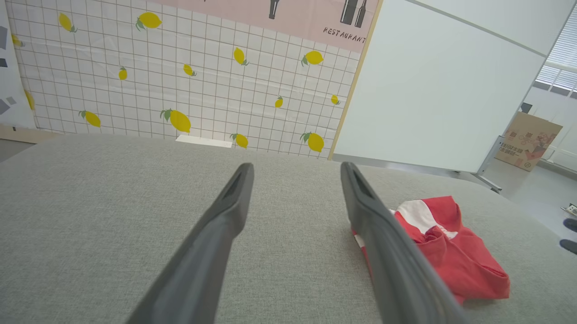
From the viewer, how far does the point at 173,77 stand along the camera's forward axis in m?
0.814

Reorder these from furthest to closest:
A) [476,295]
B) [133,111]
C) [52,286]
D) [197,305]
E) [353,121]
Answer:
1. [353,121]
2. [133,111]
3. [476,295]
4. [52,286]
5. [197,305]

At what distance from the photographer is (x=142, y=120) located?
877 millimetres

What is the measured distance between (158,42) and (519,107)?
187.6 cm

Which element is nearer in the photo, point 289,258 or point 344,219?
point 289,258

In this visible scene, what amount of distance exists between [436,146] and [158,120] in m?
1.459

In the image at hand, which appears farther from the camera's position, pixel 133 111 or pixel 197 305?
pixel 133 111

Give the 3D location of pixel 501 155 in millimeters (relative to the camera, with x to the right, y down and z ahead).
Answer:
(2076, 18, 2050)

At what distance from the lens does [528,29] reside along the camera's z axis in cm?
104.5

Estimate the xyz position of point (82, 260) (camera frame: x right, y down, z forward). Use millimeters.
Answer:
(-187, 99, 192)

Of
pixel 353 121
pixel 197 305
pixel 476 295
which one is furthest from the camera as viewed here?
pixel 353 121

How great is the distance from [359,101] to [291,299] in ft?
3.390

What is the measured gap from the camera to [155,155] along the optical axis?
0.374 metres

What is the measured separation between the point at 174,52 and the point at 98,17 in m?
0.253

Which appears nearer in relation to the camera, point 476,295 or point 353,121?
point 476,295

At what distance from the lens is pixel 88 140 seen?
38.4 cm

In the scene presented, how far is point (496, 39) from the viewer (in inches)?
40.75

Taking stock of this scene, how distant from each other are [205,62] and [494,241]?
92.6cm

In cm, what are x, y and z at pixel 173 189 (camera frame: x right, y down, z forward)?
(-15.6, 4.9, 30.0)

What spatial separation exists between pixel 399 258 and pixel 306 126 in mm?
918

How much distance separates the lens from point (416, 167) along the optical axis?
52.94 inches

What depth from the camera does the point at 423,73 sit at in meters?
1.067

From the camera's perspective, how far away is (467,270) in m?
0.227
